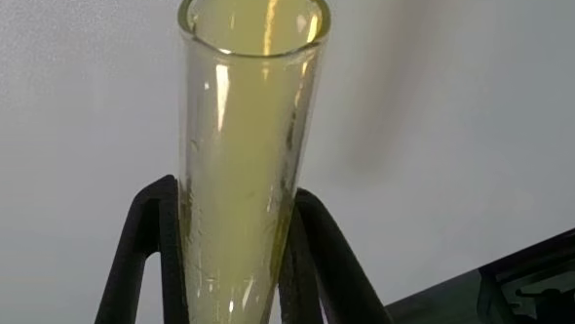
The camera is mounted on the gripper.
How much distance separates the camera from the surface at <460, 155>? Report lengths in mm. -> It's about 235 mm away.
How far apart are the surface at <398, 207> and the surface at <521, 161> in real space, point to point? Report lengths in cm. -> approx 4.9 cm
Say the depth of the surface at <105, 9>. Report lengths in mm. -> Roughly 178 mm.
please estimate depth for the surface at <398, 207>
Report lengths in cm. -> Approximately 26.4 cm.
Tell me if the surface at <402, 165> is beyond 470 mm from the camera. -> No
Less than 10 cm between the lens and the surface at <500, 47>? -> No
